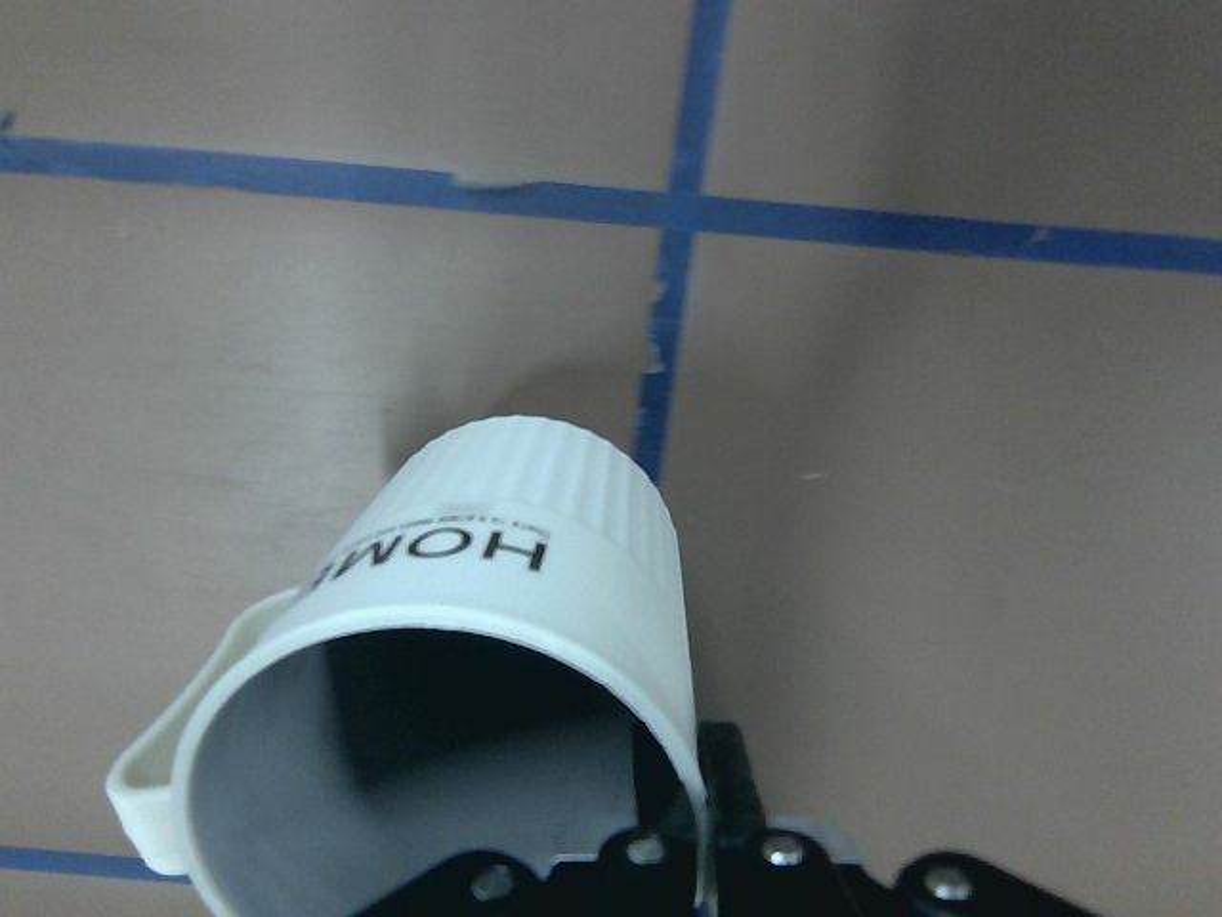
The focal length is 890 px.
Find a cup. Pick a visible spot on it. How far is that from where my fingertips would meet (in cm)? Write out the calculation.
Where the fingertips would meet: at (684, 779), depth ≈ 16.0 cm
Cup: at (472, 682), depth ≈ 22.3 cm
Forward = object depth − fingertip depth = 22.3 − 16.0 = 6.3 cm
Right of the fingertips ≈ -4.8 cm
Down from the fingertips ≈ -0.2 cm
Total distance = √(forward² + right² + down²) = √(6.3² + (-4.8)² + (-0.2)²) = 7.9 cm
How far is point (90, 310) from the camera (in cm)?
25.5
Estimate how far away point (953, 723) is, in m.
0.294
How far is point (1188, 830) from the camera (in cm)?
30.6
